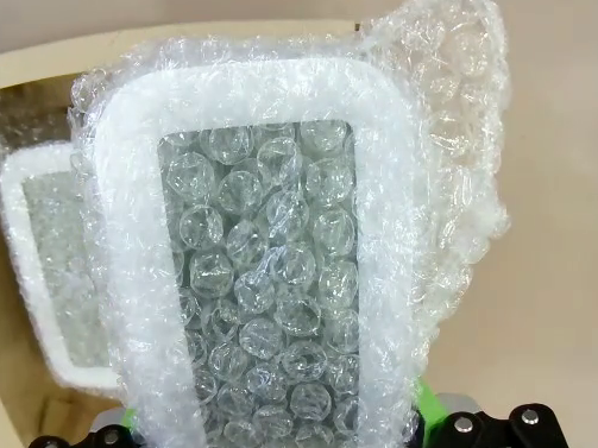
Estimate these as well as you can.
<question>what is distance of the wrapped clock at column 269, row 303 to the camera
Answer in millimetres.</question>
<answer>88</answer>
<question>For this image, determine the depth of pixel column 465, row 303. Answer in millimetres.</question>
<answer>285</answer>
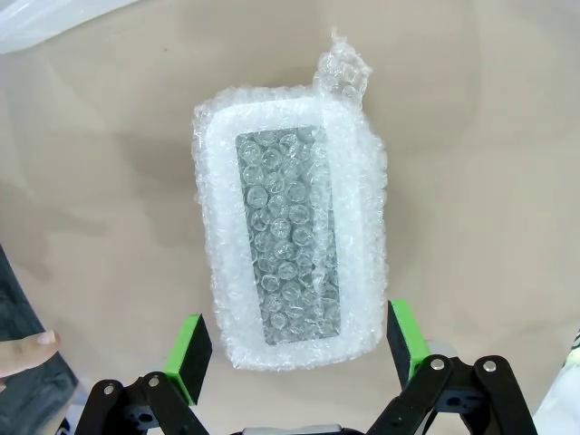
<question>what is distance of the wrapped clock at column 287, row 239 to the camera
Answer in millimetres.</question>
<answer>153</answer>
<question>For this image, determine the depth of pixel column 231, row 23. Answer in millimetres.</question>
<answer>164</answer>
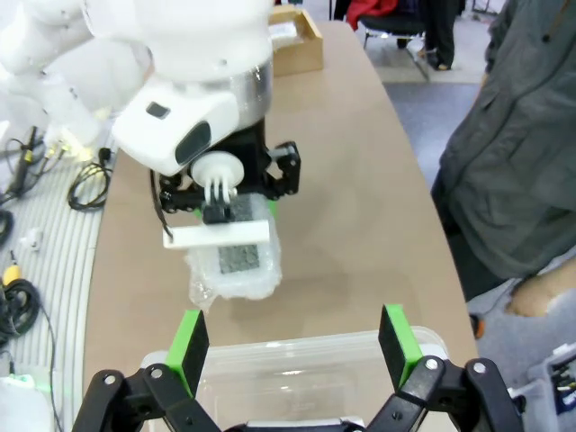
<question>what is distance of pixel column 211, row 76 to the camera
Answer in millimetres.</question>
<answer>188</answer>
<question>For this image, determine the depth of pixel column 526, row 343. Answer in millimetres.</question>
<answer>1162</answer>
